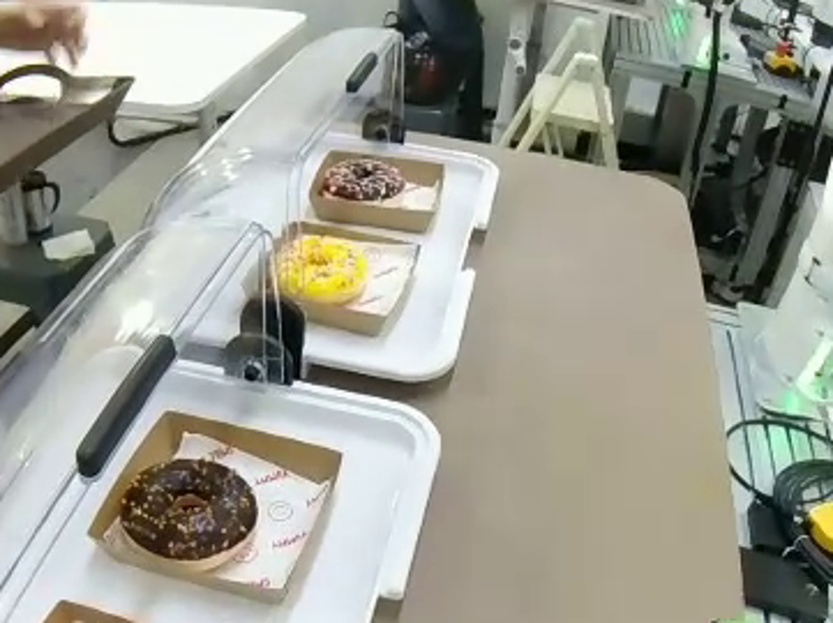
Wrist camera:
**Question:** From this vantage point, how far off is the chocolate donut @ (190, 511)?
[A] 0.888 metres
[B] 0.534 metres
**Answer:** B

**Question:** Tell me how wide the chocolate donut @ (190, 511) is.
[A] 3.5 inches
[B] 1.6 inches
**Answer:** A

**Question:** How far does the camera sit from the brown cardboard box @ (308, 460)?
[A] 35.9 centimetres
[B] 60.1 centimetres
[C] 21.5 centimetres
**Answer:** B

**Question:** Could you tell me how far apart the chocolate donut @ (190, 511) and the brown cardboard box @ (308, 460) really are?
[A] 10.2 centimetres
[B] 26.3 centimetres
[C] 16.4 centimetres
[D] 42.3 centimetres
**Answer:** A

